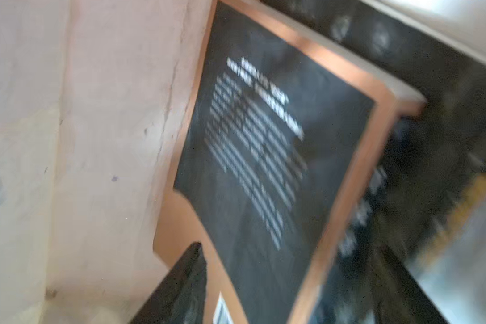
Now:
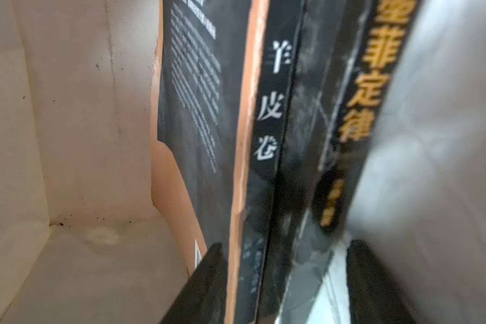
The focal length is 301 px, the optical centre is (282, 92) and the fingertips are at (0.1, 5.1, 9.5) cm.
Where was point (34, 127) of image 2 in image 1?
[51, 198]
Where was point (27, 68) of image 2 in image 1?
[59, 131]
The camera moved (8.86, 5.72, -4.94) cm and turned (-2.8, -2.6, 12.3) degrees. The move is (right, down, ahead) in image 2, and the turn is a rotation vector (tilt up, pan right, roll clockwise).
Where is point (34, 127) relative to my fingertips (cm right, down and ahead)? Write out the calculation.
In image 1: (51, 198)
Lens distortion: small
With the camera's turn undone = (51, 198) rotated by (2.8, 2.6, -12.3) degrees = (101, 222)
Shift in y = 222 - 127 = 95 px
Pixels from centre = 222 - 92 = 130 px
Depth = (focal length × move down - pixels from centre × move ahead) / shift = (301 × 5.72 - 130 × (-4.94)) / 95 = (1721.72 - (-642.2)) / 95 = 2363.92 / 95 = 24.9 cm
Right of the camera = (x - centre x) × depth / focal length = (34 - 282) × 24.9 / 301 = -20.5 cm
Down from the camera = (y - centre y) × depth / focal length = (127 - 92) × 24.9 / 301 = 2.9 cm
From the fingertips = (right, down, depth) - fingertips = (-20.5, 2.9, 24.9) - (0.1, 5.1, 9.5) = (-20.6, -2.2, 15.4) cm
Would closing now pinch that exact spot? no
